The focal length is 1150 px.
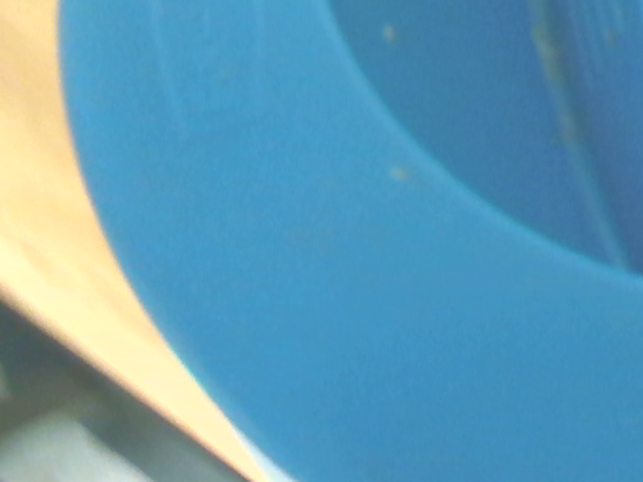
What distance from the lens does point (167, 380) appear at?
43.1 centimetres

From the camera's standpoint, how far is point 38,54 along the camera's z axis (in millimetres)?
430

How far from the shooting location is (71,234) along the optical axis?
16.98 inches

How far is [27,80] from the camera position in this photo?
43.1cm

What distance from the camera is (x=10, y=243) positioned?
433 millimetres

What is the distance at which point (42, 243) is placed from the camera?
43.2cm

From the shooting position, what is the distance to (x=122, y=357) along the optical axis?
43.1 cm

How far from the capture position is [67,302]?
43.2 centimetres
